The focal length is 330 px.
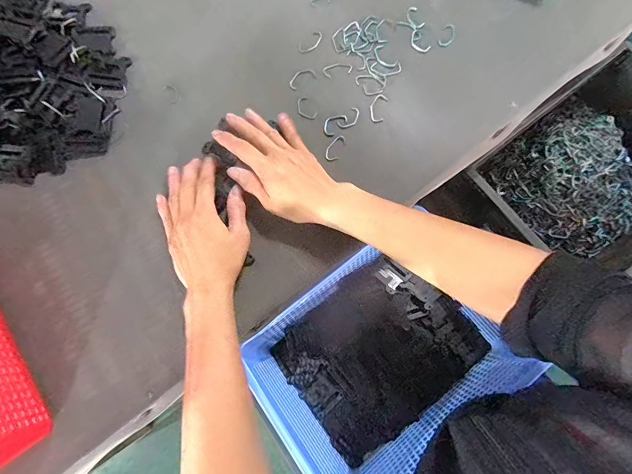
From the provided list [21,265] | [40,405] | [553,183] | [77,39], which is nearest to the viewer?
[40,405]

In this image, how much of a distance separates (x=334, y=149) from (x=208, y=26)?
0.247m

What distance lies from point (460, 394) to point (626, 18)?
54.3 centimetres

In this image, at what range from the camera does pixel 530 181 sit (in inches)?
20.06

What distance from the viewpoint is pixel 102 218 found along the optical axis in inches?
14.76

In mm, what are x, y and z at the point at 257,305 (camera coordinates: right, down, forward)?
(-64, 75, 359)

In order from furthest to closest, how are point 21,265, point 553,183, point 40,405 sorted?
point 553,183, point 21,265, point 40,405

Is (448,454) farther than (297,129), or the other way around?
(297,129)

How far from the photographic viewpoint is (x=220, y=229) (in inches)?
13.04

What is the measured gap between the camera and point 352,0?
44.0 centimetres

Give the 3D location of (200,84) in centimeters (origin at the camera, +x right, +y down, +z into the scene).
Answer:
(-14.7, -19.5, 41.8)

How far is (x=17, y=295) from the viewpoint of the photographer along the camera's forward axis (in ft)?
1.145

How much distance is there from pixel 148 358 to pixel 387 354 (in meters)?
0.291

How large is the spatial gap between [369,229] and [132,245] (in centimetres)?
26.3

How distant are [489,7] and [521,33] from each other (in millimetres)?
59

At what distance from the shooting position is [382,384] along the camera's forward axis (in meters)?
0.437

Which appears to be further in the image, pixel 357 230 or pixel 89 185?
pixel 89 185

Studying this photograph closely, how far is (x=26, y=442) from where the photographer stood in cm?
28.0

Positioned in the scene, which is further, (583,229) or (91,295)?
(583,229)

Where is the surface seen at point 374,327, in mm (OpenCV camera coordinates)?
(81, 124, 449)

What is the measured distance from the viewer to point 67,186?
15.00 inches

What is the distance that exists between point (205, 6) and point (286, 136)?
0.778ft

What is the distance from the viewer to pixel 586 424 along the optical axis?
0.193 m
